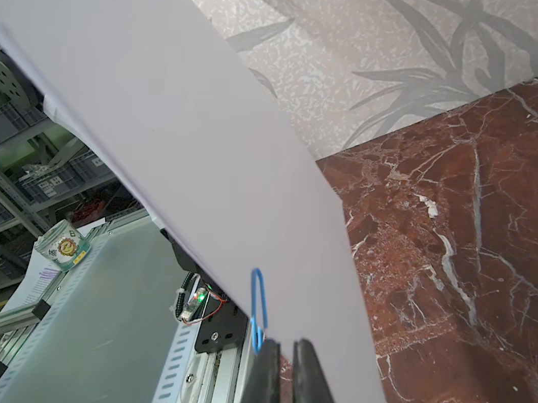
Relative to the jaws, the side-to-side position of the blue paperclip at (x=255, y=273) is 1.1 cm left.
